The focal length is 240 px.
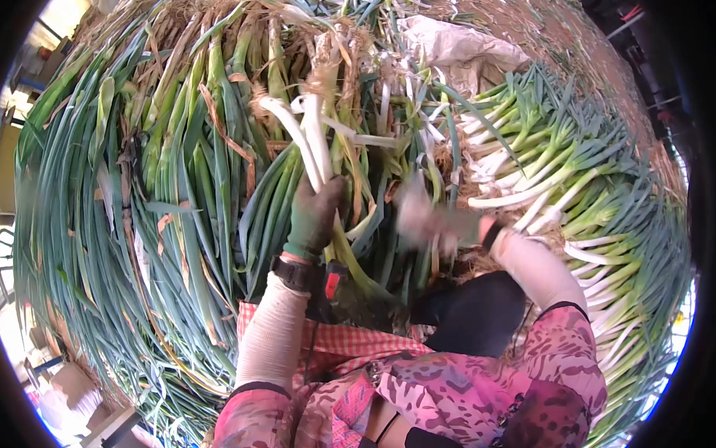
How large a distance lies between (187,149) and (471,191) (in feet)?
2.287

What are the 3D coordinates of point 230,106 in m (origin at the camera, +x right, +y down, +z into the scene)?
(-0.224, -0.207, 0.339)

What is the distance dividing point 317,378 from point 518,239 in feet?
1.354

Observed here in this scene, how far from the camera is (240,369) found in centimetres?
25.5

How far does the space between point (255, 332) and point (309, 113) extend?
329 millimetres

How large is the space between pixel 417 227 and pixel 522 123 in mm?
606

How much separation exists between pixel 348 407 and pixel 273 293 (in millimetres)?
173

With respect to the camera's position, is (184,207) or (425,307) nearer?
(184,207)

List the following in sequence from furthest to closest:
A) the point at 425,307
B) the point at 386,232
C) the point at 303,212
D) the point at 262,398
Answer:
the point at 425,307 > the point at 386,232 > the point at 303,212 > the point at 262,398

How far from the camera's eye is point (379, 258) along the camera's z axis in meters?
0.615

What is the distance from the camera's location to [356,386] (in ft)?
0.686

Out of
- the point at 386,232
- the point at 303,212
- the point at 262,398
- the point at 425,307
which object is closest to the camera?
the point at 262,398

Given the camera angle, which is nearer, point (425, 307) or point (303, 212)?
point (303, 212)

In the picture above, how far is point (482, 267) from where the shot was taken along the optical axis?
0.583m

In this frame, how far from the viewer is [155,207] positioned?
12.88 inches

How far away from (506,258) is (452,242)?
5.29 inches

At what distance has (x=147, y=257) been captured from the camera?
34.8cm

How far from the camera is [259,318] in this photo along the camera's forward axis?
0.917 ft

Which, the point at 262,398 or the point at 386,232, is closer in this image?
the point at 262,398

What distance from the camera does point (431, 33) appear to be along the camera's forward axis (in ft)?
2.378

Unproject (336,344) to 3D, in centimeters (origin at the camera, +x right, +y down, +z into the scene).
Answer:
(-3.5, 20.5, 36.7)

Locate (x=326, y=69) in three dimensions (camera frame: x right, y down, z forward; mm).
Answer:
(-63, -332, 431)

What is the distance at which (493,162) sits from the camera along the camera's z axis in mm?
642
